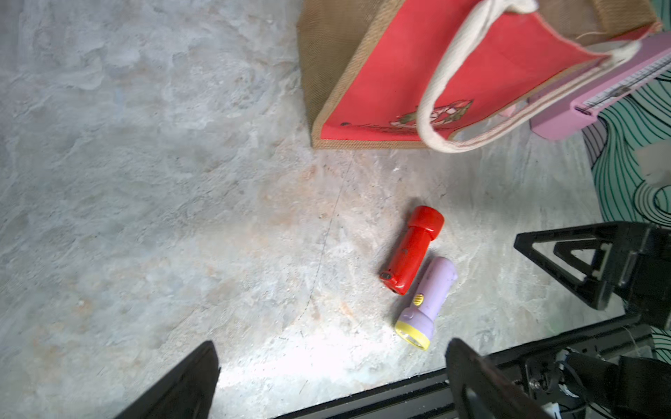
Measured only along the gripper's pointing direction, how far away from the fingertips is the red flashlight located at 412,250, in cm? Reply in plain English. 20.0 cm forward.
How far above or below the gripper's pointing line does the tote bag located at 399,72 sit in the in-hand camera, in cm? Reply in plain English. You need 9.9 cm up.
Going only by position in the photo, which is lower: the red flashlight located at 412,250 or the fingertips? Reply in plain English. The fingertips are lower in the photo.
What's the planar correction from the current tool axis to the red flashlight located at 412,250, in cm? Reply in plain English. It's 11.1 cm to the right and 9.7 cm down in the gripper's frame.
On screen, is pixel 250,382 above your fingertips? No.
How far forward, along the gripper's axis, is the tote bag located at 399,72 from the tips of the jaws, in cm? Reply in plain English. The tote bag located at 399,72: 18.9 cm.
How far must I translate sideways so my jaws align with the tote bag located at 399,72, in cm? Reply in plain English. Something like 6.5 cm to the right.
